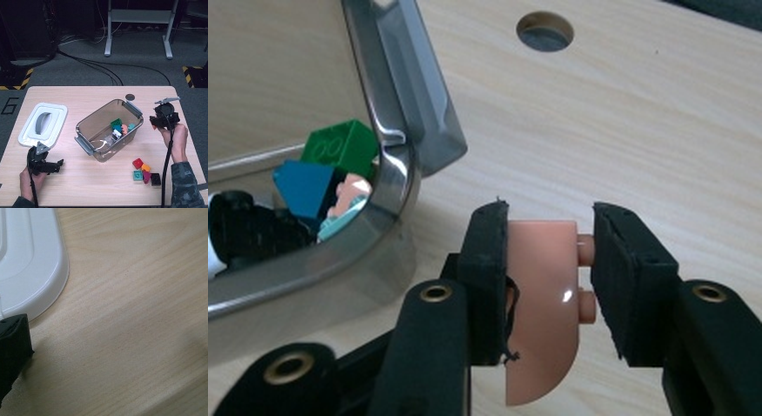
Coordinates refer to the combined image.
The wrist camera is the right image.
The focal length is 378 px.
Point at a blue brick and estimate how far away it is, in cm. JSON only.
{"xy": [307, 188], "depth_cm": 20.7}
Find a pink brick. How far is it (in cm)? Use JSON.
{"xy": [546, 307], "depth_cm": 9.6}
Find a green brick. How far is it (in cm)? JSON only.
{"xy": [338, 148], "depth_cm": 22.2}
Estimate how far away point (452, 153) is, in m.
0.132
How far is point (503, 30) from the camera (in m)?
0.320
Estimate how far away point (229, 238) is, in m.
0.167
